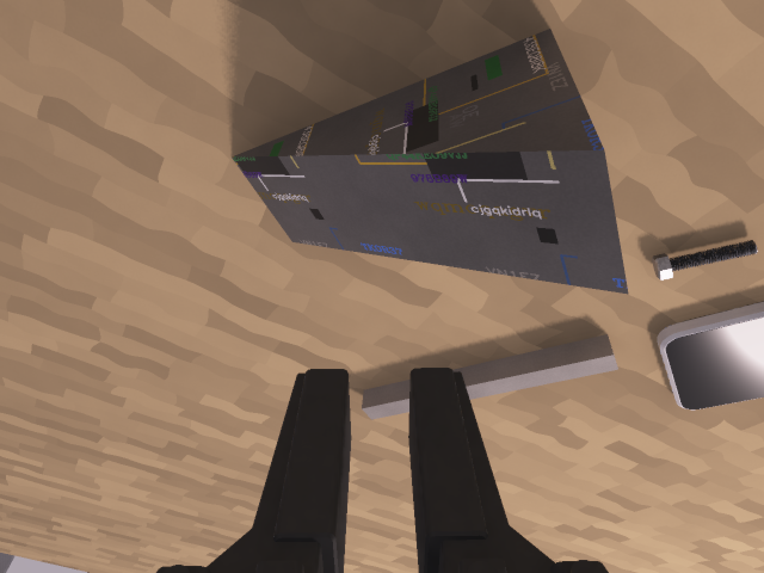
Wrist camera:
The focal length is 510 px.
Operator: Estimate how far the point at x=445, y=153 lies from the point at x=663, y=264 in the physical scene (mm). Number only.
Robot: 127
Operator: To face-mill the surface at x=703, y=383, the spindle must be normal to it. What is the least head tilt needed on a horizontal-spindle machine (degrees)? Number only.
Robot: 90
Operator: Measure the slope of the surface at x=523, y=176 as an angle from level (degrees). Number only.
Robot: 31
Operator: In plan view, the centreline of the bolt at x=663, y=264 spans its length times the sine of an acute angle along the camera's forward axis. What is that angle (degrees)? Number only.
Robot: 23
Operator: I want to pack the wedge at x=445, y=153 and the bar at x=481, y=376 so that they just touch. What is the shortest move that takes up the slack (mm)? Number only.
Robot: 106
